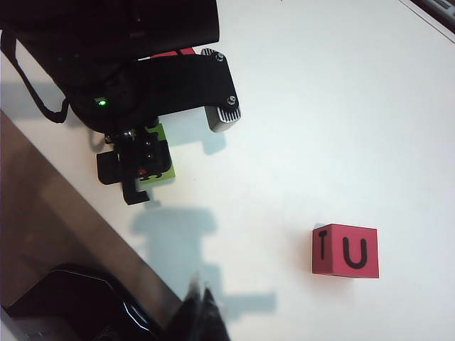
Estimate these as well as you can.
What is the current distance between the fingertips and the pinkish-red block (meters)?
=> around 0.272 meters
